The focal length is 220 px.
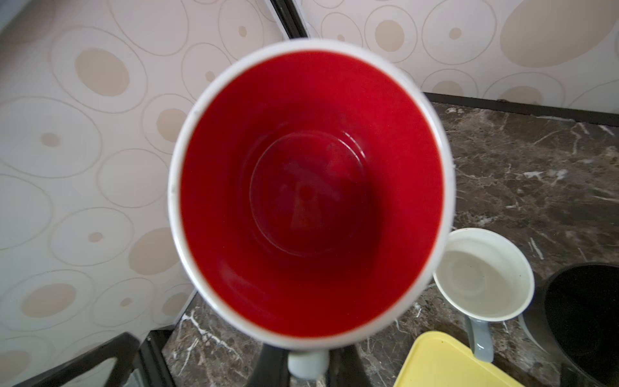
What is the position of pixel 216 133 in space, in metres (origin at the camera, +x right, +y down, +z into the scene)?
(-0.032, -0.018, 0.074)

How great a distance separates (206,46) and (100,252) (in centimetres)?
39.7

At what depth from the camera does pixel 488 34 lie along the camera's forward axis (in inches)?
12.76

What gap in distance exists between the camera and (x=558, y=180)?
0.961 ft

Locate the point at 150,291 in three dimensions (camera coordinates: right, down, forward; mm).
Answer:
(-349, 206, 476)

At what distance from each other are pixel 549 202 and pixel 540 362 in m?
0.183

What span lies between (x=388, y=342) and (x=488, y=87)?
43.4 cm

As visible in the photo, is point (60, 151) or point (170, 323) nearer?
point (60, 151)

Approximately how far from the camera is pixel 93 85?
311 mm

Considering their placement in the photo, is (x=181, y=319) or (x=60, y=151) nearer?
(x=60, y=151)

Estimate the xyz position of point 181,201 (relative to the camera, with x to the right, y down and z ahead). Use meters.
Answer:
(-0.037, 0.003, 0.063)

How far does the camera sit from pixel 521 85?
0.353 meters

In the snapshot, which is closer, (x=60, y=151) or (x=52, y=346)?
(x=60, y=151)

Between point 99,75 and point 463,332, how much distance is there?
1.966 ft

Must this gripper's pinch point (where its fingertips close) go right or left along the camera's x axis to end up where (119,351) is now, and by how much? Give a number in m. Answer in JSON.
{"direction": "left", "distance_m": 0.139}

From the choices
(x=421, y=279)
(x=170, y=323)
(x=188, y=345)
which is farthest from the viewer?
(x=170, y=323)

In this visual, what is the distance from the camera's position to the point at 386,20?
0.392 m

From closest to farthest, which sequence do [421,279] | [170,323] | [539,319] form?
[421,279] → [539,319] → [170,323]

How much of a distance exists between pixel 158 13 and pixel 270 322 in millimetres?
460

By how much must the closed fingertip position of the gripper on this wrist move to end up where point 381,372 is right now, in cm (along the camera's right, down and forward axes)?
(10.0, 18.1, 20.0)

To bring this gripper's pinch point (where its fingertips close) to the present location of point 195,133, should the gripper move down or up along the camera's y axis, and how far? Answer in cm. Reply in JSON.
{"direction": "up", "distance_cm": 6.6}

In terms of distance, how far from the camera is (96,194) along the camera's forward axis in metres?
0.354

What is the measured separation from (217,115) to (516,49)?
0.456 metres

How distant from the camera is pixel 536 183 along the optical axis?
0.302 metres

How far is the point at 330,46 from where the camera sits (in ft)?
0.212

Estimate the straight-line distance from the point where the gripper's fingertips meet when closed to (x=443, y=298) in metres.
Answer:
0.289

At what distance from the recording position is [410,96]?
0.066 meters
